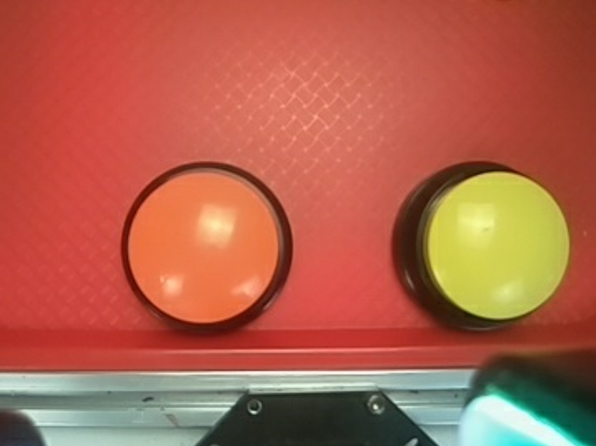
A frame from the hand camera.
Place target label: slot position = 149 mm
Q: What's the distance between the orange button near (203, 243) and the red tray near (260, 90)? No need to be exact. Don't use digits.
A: Nine centimetres.
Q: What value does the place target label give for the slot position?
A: The label gives a slot position of 149 mm.
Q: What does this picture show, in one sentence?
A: It shows an orange button and a yellow button resting on a red tray, seen from above.
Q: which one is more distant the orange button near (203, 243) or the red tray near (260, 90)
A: The red tray.
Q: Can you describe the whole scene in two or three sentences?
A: Two round, dome-topped buttons with dark bases sit side by side on a red textured surface, an orange one on the left and a yellow one on the right. Below them runs a silvery metal edge, with dark gripper parts showing along the bottom of the view.
